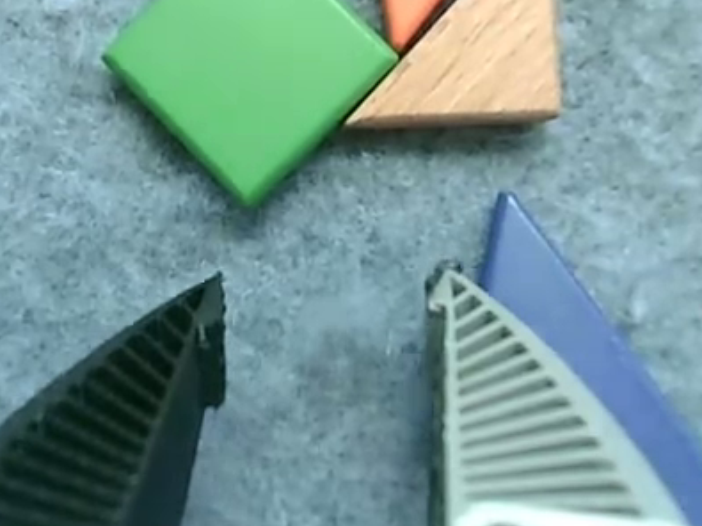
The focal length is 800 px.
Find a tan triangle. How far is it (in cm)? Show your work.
Position in the image: (484, 66)
Edges: (444, 12), (555, 114)
Size in pixels = sqrt((555 - 444)^2 + (114 - 12)^2) = 151 px
Real size ≈ 2.4 cm
Depth = focal length * real size / size in pixels = 800 * 2.4 / 151 = 12.7 cm
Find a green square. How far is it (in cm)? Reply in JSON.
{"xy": [247, 57], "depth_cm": 12.9}
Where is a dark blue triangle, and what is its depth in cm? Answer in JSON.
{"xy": [528, 276], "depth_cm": 12.4}
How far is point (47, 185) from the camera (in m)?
0.138
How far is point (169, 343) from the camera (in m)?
0.113
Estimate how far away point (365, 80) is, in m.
0.128
